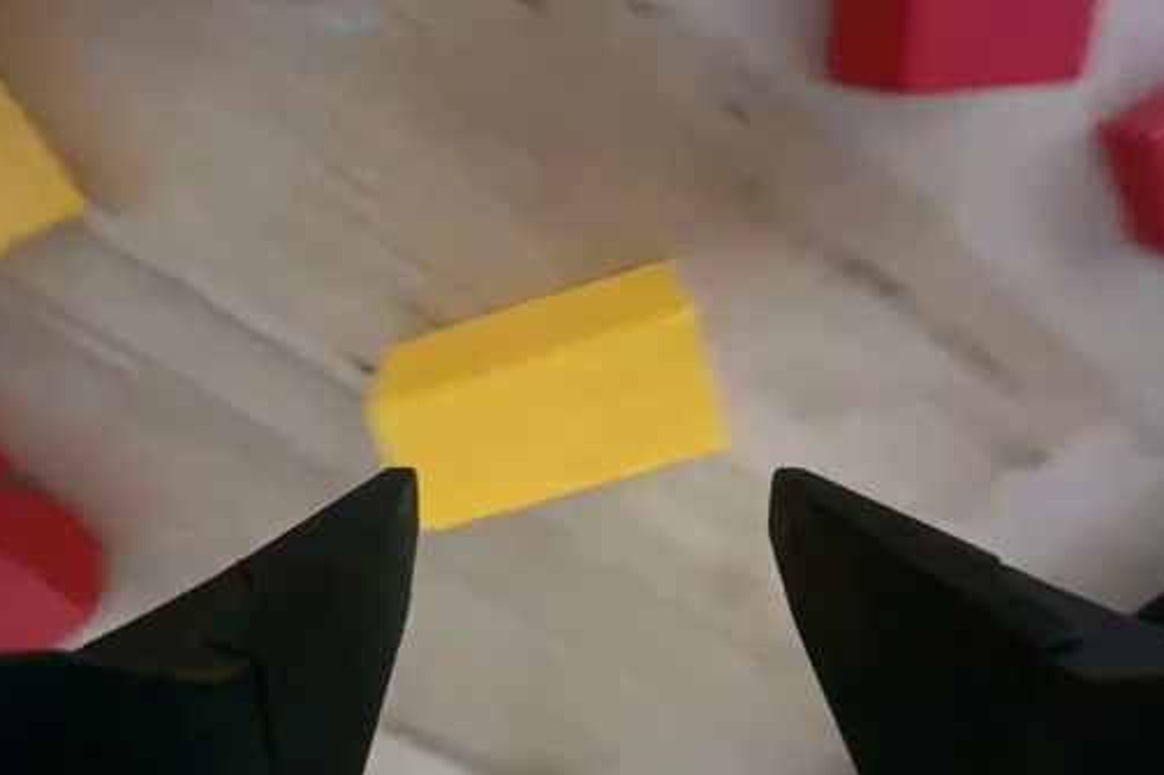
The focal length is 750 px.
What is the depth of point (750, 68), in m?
0.140
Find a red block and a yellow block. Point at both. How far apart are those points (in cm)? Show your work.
Red block: at (945, 24), depth ≈ 11.7 cm
Yellow block: at (549, 399), depth ≈ 14.2 cm
Offset in the image plane ≈ 8.6 cm
Depth offset = 14.2 − 11.7 = 2.5 cm
Straight-line distance = √(offset in the image plane² + depth offset²) = √(8.6² + 2.5²) = 9.0 cm
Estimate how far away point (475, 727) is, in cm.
21.6
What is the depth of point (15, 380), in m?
0.165
